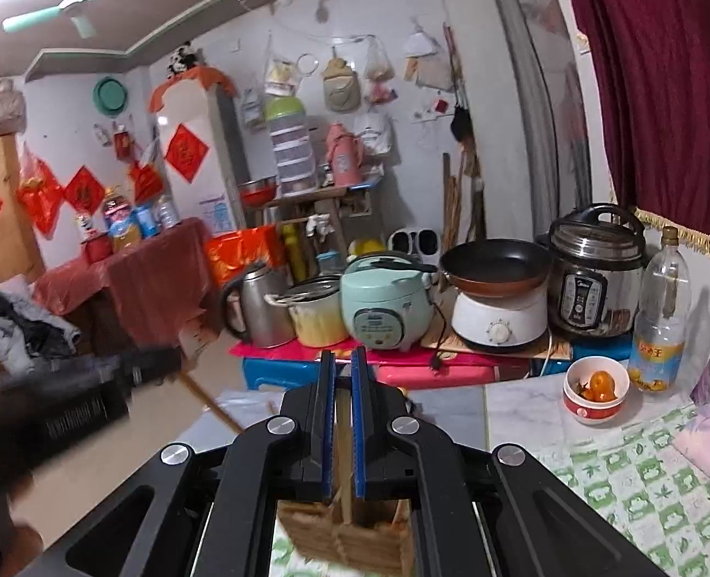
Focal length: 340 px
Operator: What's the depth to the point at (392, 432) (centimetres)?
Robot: Approximately 7.8 centimetres.
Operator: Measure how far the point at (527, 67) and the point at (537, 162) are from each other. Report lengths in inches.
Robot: Looks like 22.7 inches.
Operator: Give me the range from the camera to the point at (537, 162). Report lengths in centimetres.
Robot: I'd estimate 169.1 centimetres.
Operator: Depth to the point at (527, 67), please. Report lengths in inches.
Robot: It's about 58.0 inches away.
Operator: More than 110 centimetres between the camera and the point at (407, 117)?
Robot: Yes.
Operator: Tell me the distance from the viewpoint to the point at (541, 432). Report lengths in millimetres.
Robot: The point at (541, 432) sits about 441 millimetres away.
